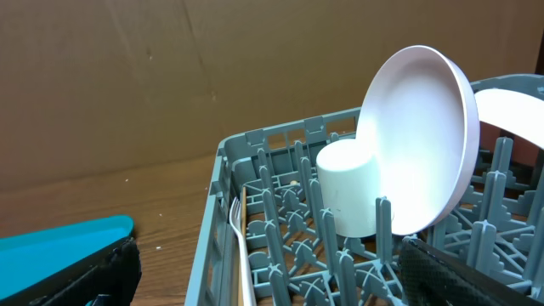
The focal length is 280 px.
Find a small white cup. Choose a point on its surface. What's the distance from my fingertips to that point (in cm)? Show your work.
Where the fingertips would meet: pixel (268, 253), depth: about 9.5 cm
Small white cup: pixel (348, 169), depth: about 25.7 cm
Forward = object depth - fingertip depth = 25.7 - 9.5 = 16.2 cm
Right of the fingertips: about 7.4 cm
Down from the fingertips: about -1.8 cm
Distance = sqrt(forward^2 + right^2 + down^2) = sqrt(16.2^2 + 7.4^2 + (-1.8)^2) = 17.9 cm
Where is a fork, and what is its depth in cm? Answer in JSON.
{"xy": [248, 293], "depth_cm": 25.6}
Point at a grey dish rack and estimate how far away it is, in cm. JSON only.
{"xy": [280, 178], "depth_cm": 46.1}
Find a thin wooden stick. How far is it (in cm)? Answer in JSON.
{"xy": [244, 203], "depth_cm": 40.5}
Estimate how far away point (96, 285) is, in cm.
7.2
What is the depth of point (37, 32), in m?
0.524
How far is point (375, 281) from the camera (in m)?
0.252
